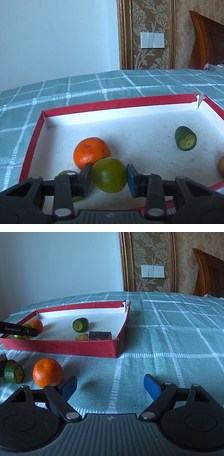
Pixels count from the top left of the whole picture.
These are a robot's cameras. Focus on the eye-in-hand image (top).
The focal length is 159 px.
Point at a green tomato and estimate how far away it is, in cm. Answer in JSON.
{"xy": [109, 174], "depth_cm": 13.0}
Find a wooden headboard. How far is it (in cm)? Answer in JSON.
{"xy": [220, 47], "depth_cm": 98.4}
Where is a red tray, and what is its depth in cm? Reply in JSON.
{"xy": [30, 147], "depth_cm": 19.0}
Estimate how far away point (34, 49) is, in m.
0.599
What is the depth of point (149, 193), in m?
0.077
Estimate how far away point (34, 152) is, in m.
0.196
